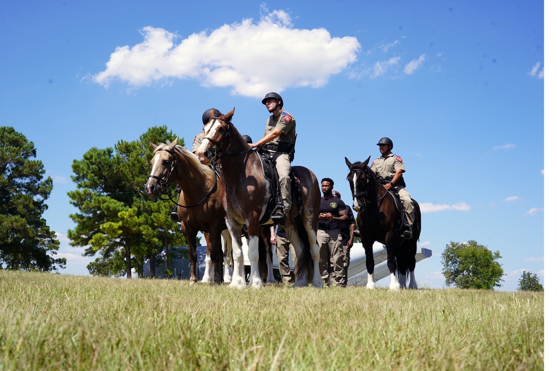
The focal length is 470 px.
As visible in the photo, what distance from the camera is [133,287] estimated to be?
287 inches

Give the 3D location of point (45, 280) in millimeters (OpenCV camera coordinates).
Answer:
(-4750, 1941, 9586)

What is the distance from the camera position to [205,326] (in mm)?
2959

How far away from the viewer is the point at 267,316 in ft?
12.1

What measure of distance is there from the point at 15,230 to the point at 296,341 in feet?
129

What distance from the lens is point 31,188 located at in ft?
131

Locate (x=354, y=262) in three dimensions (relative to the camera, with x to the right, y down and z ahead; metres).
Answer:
(4.42, 4.47, 27.33)

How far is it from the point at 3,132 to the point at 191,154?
126 ft

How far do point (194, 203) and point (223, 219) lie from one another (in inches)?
28.3

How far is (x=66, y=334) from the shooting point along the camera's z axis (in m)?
2.66

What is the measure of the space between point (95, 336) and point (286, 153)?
7600 millimetres

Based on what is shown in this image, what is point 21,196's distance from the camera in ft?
126

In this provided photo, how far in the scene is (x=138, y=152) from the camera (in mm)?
37281

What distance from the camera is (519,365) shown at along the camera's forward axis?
2.42 meters

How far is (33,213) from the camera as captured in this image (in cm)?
3872

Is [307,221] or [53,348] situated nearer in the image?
[53,348]

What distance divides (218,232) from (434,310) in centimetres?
640

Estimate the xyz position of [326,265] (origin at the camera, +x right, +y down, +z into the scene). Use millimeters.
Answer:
(1342, 2218, 13102)

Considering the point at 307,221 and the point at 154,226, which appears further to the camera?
the point at 154,226

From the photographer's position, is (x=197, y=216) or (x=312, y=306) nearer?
(x=312, y=306)

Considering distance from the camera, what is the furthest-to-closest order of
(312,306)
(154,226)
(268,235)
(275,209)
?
(154,226), (268,235), (275,209), (312,306)

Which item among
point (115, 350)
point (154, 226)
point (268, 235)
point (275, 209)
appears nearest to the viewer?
point (115, 350)

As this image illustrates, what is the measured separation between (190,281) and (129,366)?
340 inches
